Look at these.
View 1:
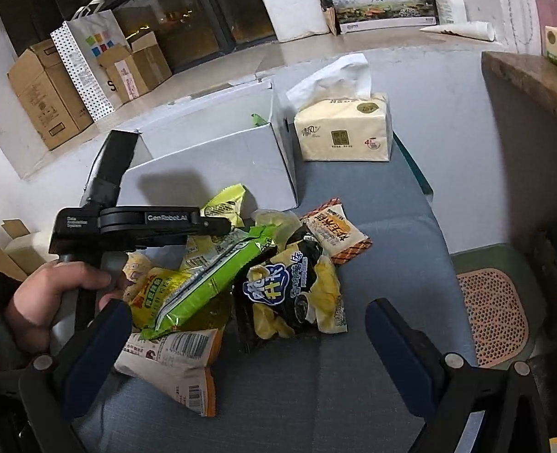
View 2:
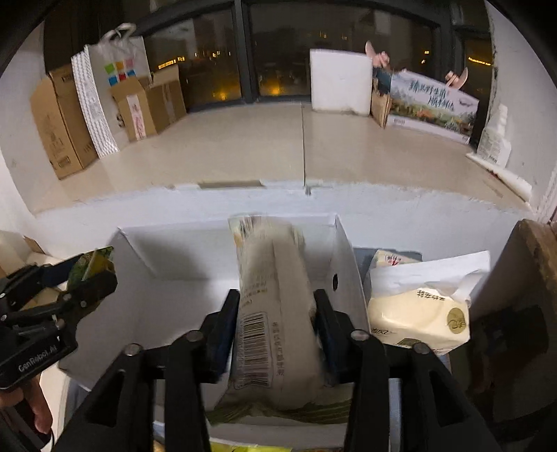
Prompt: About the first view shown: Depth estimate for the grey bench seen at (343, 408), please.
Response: 17.7 cm

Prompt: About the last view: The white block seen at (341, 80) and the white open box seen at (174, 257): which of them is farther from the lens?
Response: the white block

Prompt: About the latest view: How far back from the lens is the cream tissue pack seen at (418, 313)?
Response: 16.8 cm

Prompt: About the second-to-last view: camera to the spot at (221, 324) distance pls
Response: 25.3 cm

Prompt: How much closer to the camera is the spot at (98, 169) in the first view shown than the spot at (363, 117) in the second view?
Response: 26.6 cm

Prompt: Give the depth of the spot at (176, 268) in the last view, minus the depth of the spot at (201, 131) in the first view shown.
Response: -20.0 cm

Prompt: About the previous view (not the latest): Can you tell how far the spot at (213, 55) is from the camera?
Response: 91.0 cm

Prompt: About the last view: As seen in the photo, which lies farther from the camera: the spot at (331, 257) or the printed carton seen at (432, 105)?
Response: the printed carton seen at (432, 105)

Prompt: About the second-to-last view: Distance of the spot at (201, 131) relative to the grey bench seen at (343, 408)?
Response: 48.2 cm

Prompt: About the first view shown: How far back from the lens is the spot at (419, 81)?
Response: 44.1 cm

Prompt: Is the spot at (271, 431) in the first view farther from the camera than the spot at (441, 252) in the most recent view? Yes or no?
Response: no

